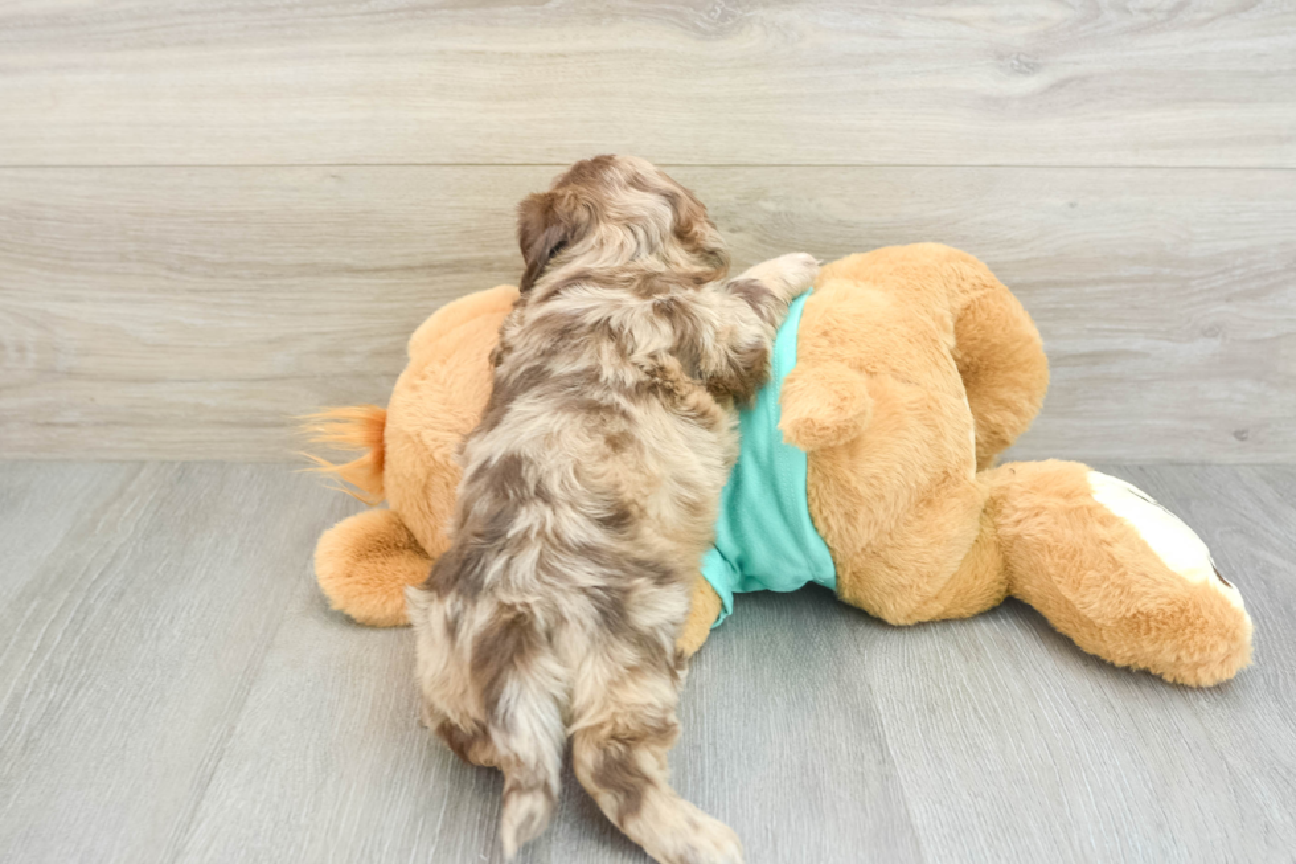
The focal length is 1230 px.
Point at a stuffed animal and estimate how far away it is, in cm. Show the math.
Position in the image: (843, 475)
Edge pixels: (314, 422), (1200, 541)
Apparent span = sqrt((1200 - 314)**2 + (541 - 422)**2) = 894 px
Physical span ~ 42.0 cm
Depth = focal length * physical span / apparent span = 1230 * 42.0 / 894 = 57.8 cm
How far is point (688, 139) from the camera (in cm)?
66.6
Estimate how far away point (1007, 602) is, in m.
0.620
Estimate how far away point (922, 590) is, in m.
0.582
